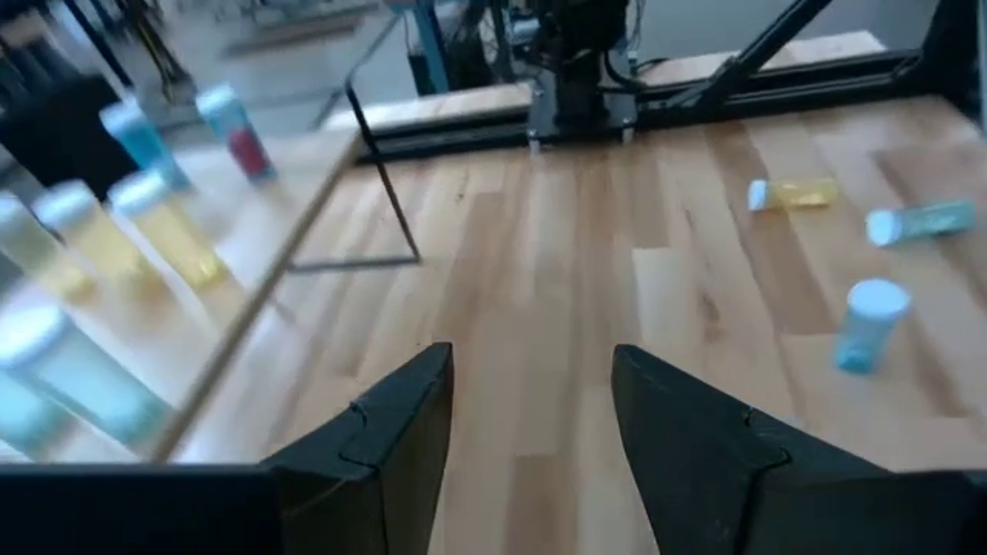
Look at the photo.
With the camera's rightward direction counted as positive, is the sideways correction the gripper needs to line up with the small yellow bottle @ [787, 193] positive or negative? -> positive
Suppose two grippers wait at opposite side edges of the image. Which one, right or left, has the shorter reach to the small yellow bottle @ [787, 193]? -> right
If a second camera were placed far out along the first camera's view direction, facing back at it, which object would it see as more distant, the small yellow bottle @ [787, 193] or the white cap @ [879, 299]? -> the white cap
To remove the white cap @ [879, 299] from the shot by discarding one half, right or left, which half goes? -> right
